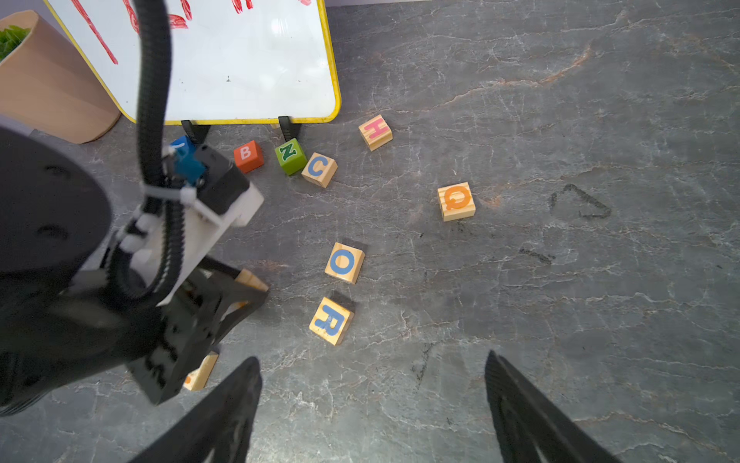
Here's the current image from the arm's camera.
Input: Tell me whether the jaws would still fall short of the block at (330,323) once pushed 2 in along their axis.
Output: yes
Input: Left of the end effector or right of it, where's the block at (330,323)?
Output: Going by the photo, left.
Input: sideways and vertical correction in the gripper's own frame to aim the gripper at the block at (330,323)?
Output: The gripper should go 1.5 in left and 3.5 in down.
